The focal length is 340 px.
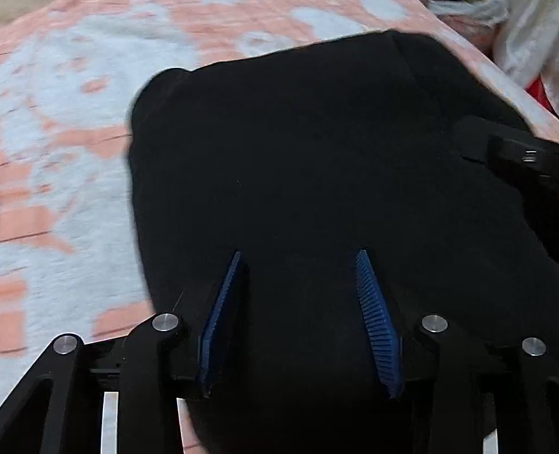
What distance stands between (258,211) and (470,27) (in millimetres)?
1424

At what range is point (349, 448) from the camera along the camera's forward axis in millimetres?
97

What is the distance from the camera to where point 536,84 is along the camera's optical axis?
106.0 centimetres

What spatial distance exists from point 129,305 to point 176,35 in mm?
295

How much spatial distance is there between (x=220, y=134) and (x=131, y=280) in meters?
0.103

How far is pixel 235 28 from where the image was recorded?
35.4 cm

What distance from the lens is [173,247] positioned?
0.146 meters

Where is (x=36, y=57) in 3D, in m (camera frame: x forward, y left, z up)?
(0.280, 0.281, 0.177)

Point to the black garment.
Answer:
(332, 177)

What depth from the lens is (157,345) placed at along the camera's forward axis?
74 millimetres

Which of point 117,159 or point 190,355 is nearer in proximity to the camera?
point 190,355

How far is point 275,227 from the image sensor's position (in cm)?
13.6

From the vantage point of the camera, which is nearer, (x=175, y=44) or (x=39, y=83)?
(x=39, y=83)

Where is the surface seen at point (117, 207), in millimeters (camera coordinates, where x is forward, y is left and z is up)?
(215, 110, 10)

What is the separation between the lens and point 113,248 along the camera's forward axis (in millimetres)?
200

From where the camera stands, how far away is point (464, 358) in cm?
6.8

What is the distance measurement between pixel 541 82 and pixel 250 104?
61.67 inches

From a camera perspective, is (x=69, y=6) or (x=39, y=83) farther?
(x=69, y=6)
